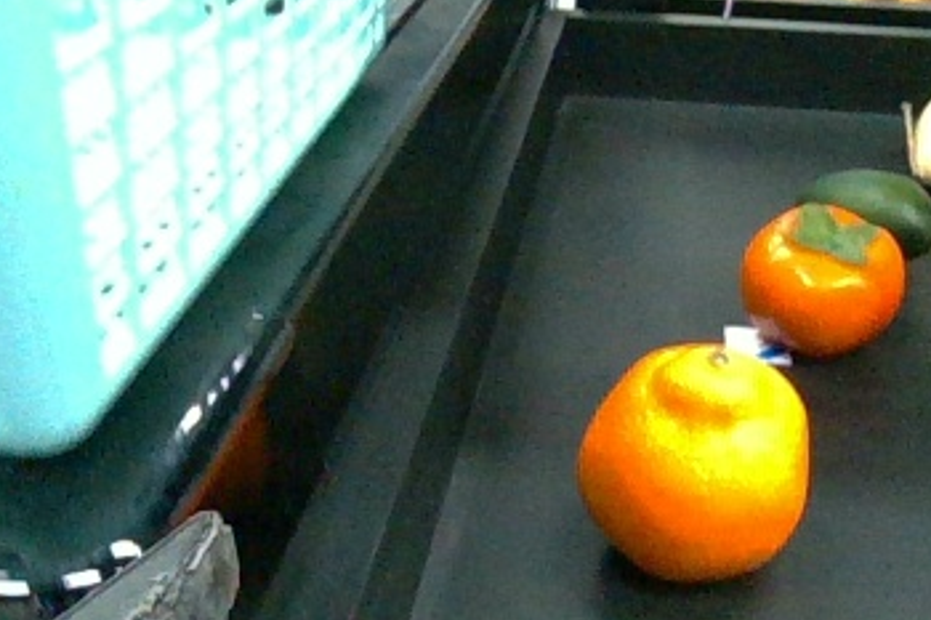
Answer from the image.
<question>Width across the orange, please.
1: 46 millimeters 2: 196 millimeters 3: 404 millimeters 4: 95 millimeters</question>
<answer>4: 95 millimeters</answer>
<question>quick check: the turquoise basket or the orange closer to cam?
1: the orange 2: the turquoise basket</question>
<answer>2: the turquoise basket</answer>
